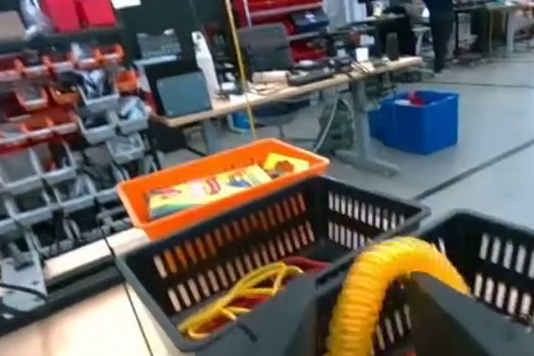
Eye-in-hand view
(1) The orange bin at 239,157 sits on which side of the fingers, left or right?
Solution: From what I can see, left.
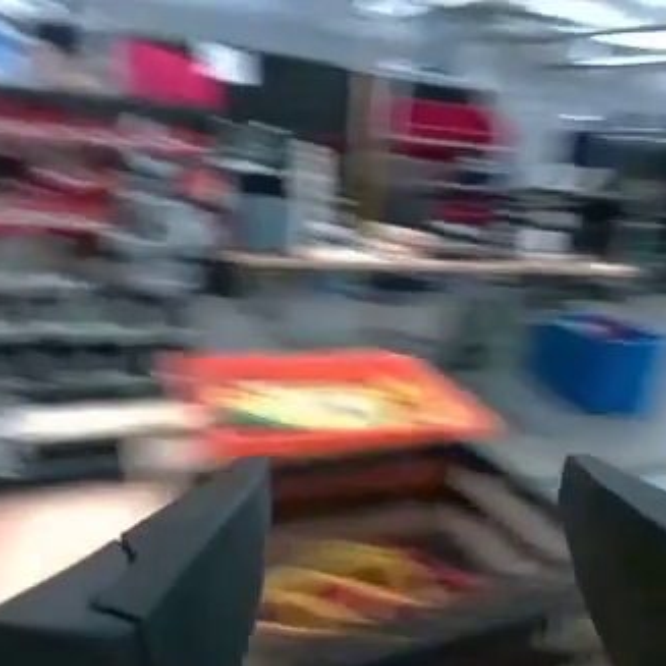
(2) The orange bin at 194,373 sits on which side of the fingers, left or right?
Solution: From what I can see, left.
